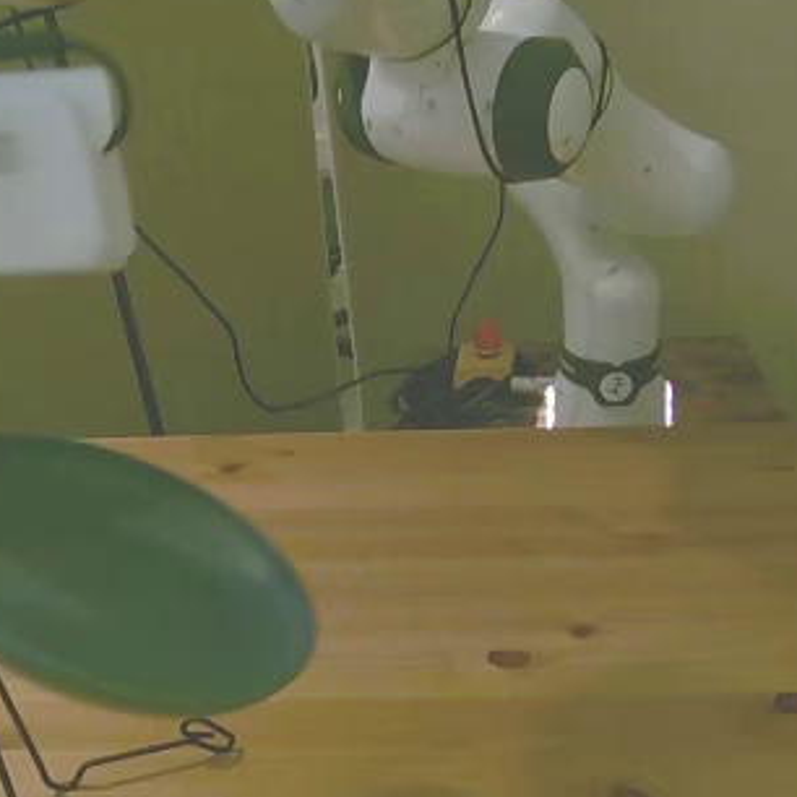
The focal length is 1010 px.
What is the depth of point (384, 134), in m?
0.806
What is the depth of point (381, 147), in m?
0.823
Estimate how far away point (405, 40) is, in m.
0.682
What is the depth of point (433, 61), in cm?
73.5
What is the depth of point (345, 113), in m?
0.815
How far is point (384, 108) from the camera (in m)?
0.789
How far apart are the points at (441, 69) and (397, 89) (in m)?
0.046
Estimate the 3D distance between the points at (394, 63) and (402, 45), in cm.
7.0
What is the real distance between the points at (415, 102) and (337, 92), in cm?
8.3
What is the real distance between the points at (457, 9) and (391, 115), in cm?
11.3
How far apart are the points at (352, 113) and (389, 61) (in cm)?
6.5
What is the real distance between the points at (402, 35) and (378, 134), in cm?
13.1
